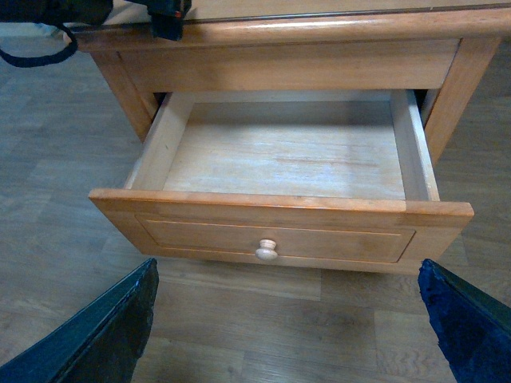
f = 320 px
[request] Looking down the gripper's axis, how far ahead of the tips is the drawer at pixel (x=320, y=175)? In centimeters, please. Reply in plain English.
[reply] Along the gripper's pointing direction, the drawer at pixel (x=320, y=175) lies ahead of the fingertips by 31.9 cm.
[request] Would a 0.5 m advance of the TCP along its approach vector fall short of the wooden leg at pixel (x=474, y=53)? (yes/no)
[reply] No
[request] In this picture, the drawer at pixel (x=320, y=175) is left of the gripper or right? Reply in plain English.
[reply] The lateral correction needed for the drawer at pixel (x=320, y=175) is to the right.
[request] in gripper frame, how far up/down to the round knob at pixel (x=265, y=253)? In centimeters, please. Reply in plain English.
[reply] For the arm to point straight at the round knob at pixel (x=265, y=253), its up/down shift in gripper coordinates is 15.3 cm down.
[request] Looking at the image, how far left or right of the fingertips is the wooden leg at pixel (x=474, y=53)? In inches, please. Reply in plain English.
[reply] In the left-right direction, the wooden leg at pixel (x=474, y=53) is displaced from the claw by 8.4 in right.
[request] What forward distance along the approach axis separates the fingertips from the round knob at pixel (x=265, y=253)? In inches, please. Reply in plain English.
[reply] The along-axis distance from the fingertips to the round knob at pixel (x=265, y=253) works out to 7.3 in.
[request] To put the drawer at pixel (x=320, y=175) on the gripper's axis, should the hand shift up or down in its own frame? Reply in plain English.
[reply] To aim directly at the drawer at pixel (x=320, y=175), the end effector must shift, in its own frame, down.
